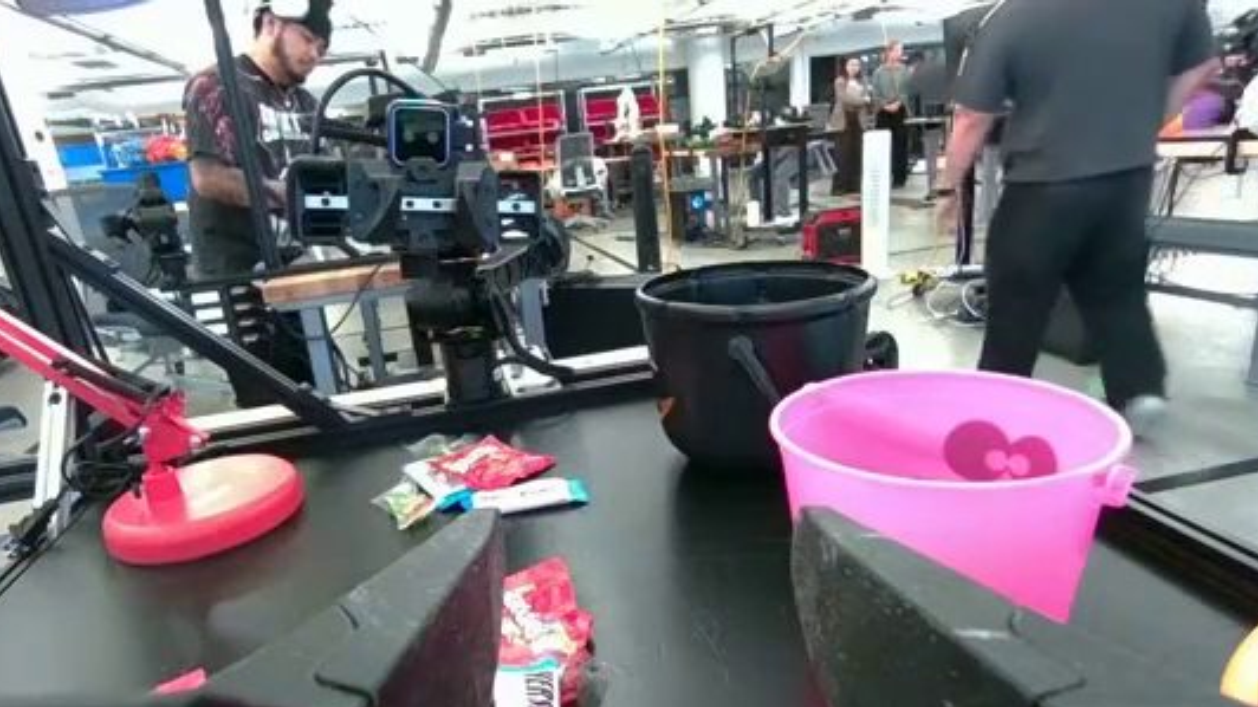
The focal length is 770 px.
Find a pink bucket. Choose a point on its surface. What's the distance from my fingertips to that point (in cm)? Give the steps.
Where the fingertips would meet: at (649, 553), depth ≈ 10.9 cm
Pink bucket: at (963, 459), depth ≈ 40.6 cm
Ahead = object depth − fingertip depth = 40.6 − 10.9 = 29.7 cm
Right of the fingertips ≈ 19.5 cm
Down from the fingertips ≈ 0.2 cm
Distance = √(ahead² + right² + down²) = √(29.7² + 19.5² + 0.2²) = 35.5 cm
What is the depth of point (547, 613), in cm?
41.9
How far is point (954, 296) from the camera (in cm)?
383.6
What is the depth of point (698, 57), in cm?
465.3
